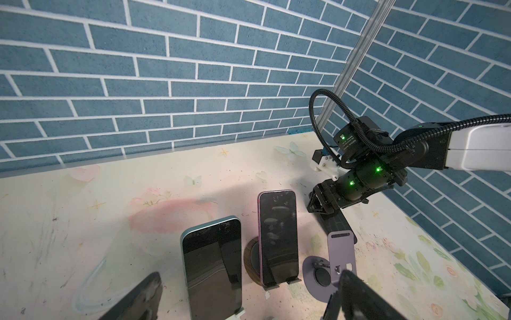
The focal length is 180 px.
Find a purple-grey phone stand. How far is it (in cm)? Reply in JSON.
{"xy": [322, 271], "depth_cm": 36.3}
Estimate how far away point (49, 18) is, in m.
0.27
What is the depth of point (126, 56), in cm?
34.0
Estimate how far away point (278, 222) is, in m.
0.30
